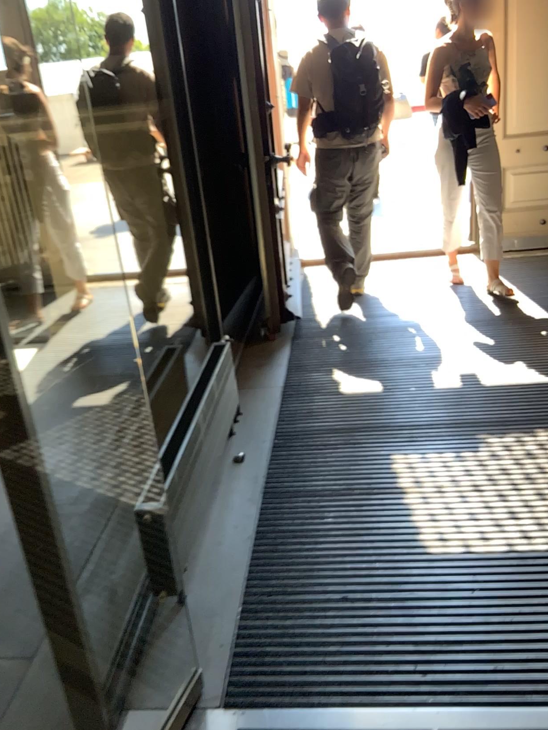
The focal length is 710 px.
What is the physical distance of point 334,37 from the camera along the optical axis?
12.7ft

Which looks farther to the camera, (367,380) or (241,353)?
(241,353)

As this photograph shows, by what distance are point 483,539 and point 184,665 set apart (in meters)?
0.97

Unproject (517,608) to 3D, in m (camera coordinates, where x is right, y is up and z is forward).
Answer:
(0.66, -0.66, 1.94)

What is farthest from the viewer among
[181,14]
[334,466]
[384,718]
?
[181,14]

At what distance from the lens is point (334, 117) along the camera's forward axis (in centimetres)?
393

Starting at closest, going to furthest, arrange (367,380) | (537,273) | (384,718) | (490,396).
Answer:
(384,718) → (490,396) → (367,380) → (537,273)

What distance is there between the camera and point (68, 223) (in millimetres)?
3887

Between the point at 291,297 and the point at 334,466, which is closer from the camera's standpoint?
the point at 334,466

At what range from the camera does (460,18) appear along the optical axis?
3715 mm

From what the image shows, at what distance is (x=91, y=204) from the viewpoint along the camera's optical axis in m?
3.85

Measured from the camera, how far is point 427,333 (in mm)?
3770

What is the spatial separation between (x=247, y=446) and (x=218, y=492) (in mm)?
314

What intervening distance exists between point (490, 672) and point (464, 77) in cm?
325

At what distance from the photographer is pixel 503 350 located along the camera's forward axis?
349 centimetres

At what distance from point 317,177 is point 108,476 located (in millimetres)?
2164

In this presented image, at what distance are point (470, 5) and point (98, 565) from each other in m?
3.32

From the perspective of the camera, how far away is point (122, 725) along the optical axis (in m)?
1.71

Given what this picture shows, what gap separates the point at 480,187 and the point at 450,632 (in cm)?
291

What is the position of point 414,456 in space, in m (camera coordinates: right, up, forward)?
(0.53, -0.35, 2.70)

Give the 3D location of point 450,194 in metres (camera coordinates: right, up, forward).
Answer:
(1.05, 1.02, 4.21)

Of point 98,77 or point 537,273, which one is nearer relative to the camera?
point 98,77

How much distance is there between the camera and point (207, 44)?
13.5 feet
